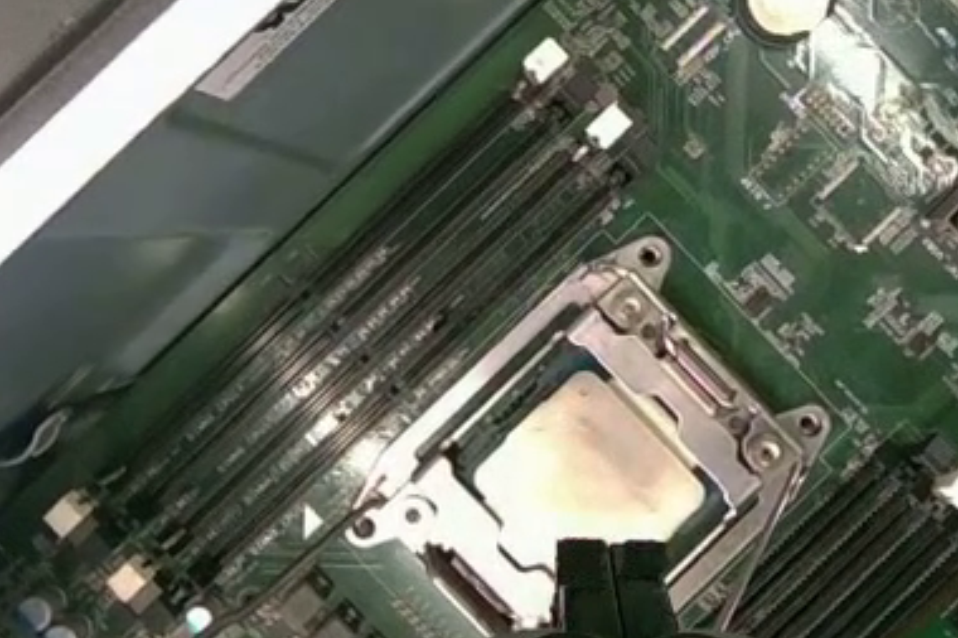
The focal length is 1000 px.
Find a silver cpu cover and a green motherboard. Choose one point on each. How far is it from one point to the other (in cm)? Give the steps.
Silver cpu cover: pixel (598, 422), depth ≈ 23.1 cm
Green motherboard: pixel (891, 258), depth ≈ 24.1 cm
Offset across the image ≈ 8.0 cm
Depth offset = 24.1 − 23.1 = 1.0 cm
Straight-line distance = √(offset across the image² + depth offset²) = √(8.0² + 1.0²) = 8.1 cm
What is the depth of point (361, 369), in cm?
23.7
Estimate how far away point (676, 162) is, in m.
0.241
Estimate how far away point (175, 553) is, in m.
0.231
